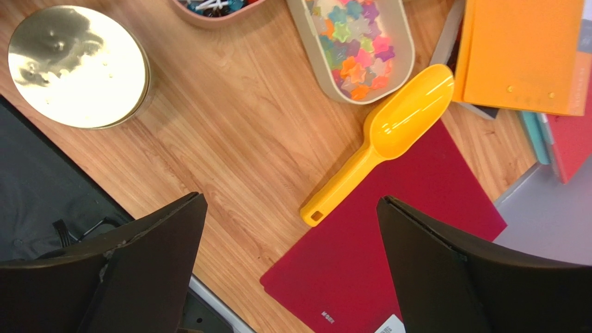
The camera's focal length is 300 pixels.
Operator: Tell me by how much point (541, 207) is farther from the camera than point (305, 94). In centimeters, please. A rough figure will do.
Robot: 13 cm
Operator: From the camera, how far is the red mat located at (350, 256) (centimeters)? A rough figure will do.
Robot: 40 cm
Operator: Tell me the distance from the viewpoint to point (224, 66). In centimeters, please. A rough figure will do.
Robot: 30 cm
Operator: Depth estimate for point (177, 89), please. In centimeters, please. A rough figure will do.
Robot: 29 cm
